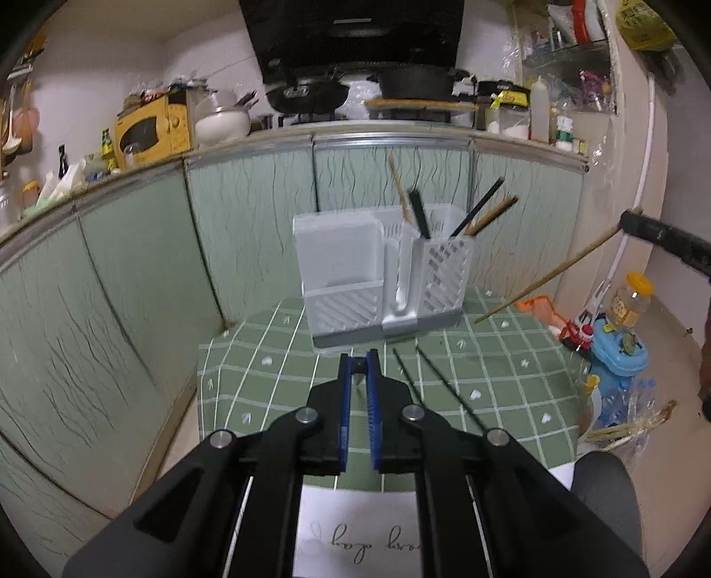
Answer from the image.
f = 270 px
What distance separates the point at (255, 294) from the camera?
Its depth is about 95.8 cm.
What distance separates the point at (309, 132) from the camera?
Its depth is about 65.2 cm.
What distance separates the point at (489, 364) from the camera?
Its depth is about 35.8 cm.
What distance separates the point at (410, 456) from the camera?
Its depth is about 6.3 cm.
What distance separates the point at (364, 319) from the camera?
Its depth is about 37.6 cm.
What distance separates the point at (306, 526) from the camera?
Its depth is about 18.8 cm.
